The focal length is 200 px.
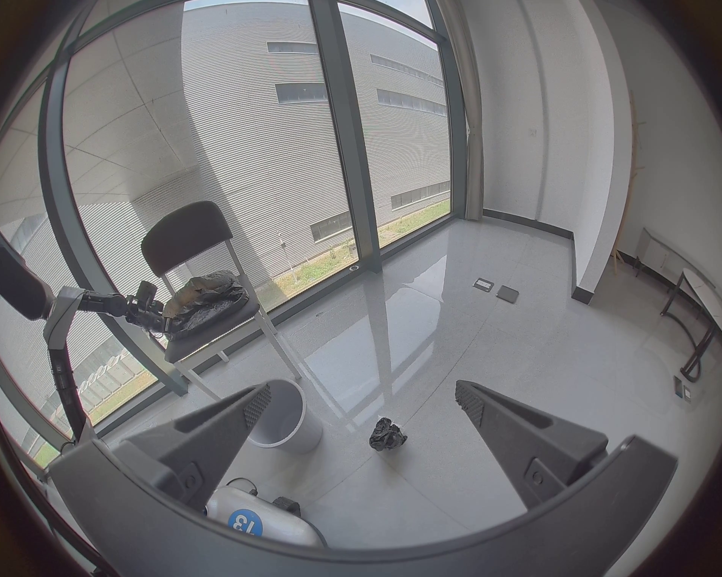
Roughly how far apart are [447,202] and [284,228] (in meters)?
1.90

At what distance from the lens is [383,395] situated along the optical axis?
72.6 cm

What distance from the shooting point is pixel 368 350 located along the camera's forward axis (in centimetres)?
92.5

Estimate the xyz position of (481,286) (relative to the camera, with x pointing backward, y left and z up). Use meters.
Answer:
(-1.146, -0.776, 0.010)

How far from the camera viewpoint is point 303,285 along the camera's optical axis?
1286 millimetres

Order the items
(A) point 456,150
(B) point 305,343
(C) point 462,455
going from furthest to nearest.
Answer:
(A) point 456,150
(B) point 305,343
(C) point 462,455

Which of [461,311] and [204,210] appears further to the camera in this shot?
[461,311]

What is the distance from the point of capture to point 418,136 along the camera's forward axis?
1.43 m

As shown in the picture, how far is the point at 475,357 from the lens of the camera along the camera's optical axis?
2.552 ft

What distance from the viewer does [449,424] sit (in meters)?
0.58

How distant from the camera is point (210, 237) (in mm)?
694

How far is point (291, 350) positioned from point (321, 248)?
0.67 metres

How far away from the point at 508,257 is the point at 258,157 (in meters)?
1.87

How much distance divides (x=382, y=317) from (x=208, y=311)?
32.69 inches

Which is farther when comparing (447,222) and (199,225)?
(447,222)

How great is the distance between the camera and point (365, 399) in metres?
0.72

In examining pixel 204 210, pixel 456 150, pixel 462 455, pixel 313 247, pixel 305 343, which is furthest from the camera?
pixel 456 150

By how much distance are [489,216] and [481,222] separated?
260 millimetres

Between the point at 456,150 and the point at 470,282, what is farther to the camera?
the point at 456,150

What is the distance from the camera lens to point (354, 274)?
4.697 ft

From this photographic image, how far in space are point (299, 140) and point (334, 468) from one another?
4.991 ft

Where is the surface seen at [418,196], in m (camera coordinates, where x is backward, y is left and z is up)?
(-1.716, -0.541, 0.869)

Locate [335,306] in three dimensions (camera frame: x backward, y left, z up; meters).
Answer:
(-1.232, 0.160, -0.112)
